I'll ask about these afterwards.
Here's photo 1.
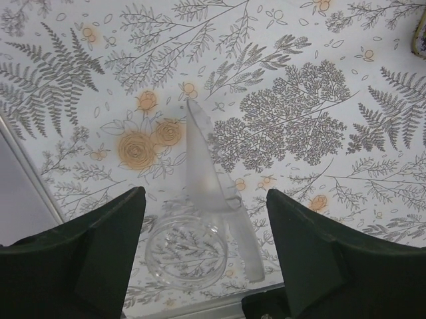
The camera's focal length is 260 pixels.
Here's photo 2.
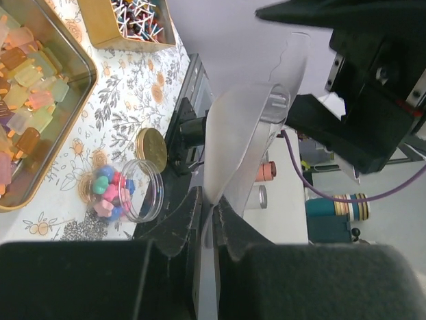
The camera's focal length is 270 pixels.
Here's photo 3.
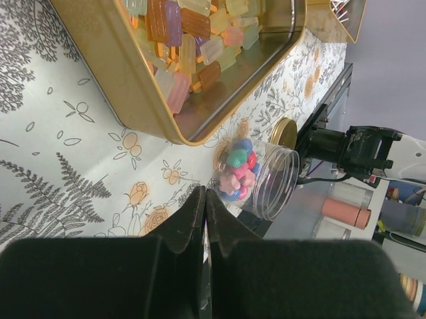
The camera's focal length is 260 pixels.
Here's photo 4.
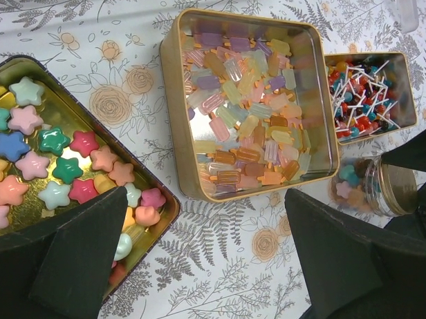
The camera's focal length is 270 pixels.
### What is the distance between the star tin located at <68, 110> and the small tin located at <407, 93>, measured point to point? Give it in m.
about 0.474 m

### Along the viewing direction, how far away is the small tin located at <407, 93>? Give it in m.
about 0.424 m

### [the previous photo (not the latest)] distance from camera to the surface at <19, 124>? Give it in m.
about 0.130 m

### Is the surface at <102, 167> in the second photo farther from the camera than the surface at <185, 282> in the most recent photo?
yes

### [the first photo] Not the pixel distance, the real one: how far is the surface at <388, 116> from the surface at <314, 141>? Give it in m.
about 0.077 m

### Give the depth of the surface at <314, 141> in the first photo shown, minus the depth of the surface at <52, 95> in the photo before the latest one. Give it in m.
0.137 m

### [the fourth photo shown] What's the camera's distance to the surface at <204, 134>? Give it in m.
about 0.299 m

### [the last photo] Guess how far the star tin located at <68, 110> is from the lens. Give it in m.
about 0.237 m

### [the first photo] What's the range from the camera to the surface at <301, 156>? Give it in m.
about 0.281 m

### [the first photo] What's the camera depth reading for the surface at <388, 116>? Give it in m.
about 0.263 m

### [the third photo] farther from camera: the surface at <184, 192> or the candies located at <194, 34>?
the surface at <184, 192>

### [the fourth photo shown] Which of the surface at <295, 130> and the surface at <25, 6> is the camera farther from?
the surface at <295, 130>

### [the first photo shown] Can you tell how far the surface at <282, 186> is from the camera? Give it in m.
about 0.293 m

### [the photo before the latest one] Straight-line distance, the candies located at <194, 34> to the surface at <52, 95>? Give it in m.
about 0.103 m

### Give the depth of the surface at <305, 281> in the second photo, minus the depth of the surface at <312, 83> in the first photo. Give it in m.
-0.225 m

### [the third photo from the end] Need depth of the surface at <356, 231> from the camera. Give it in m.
about 2.513 m

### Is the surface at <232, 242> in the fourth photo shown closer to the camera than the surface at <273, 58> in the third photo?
no

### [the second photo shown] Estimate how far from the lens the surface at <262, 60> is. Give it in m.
about 0.759 m

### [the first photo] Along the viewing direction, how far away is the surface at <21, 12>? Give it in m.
about 0.244 m

